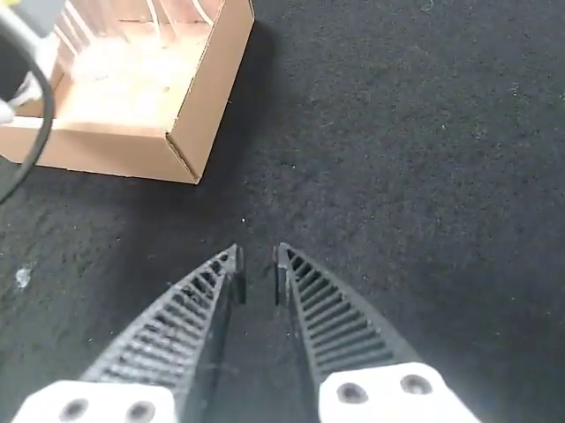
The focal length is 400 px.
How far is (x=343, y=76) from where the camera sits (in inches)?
9.95

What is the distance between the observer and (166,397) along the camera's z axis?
78mm

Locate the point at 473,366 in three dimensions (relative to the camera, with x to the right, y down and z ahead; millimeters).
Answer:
(83, 67, 170)

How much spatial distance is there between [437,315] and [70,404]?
0.153 metres

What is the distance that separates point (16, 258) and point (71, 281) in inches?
1.76

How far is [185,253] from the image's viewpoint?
0.726ft

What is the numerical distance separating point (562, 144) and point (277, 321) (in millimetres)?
170

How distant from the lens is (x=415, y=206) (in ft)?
0.675

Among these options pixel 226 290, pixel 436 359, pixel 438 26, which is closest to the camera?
pixel 226 290

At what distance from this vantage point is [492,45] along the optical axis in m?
0.240

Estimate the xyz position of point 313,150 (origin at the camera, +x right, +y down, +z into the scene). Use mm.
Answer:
(21, -33, 233)

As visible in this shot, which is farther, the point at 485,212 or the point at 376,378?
the point at 485,212

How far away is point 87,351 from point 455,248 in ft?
0.628

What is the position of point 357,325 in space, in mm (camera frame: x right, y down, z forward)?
(19, 29, 97)

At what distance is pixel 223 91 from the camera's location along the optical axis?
0.245m

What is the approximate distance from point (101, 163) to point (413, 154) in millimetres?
179

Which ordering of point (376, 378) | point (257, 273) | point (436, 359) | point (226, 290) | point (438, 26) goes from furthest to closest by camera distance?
point (438, 26) → point (257, 273) → point (436, 359) → point (226, 290) → point (376, 378)

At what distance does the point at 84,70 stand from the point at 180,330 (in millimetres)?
256

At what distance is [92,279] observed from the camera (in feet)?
0.740

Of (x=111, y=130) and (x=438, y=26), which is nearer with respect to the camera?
(x=111, y=130)

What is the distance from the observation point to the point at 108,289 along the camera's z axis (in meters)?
0.221

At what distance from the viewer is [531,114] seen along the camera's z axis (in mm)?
215
